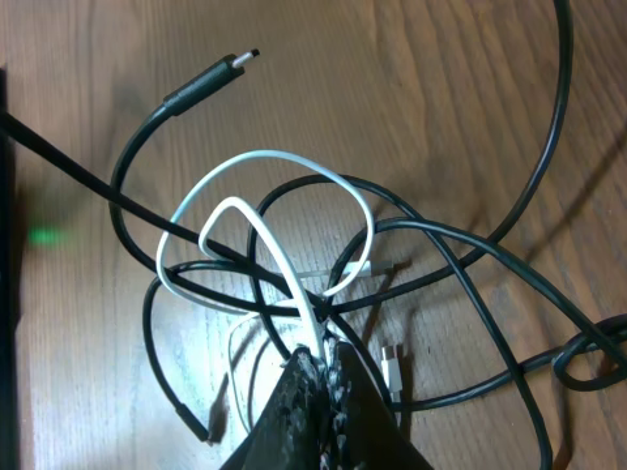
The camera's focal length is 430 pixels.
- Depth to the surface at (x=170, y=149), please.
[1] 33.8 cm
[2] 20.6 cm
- [1]
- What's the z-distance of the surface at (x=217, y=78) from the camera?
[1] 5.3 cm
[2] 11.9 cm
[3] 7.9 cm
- [2]
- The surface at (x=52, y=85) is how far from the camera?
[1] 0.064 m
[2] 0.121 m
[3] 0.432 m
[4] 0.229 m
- [3]
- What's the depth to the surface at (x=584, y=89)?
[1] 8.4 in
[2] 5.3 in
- [1]
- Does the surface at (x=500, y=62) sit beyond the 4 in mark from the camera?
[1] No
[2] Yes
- [2]
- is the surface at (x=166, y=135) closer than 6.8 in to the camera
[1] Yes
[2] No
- [2]
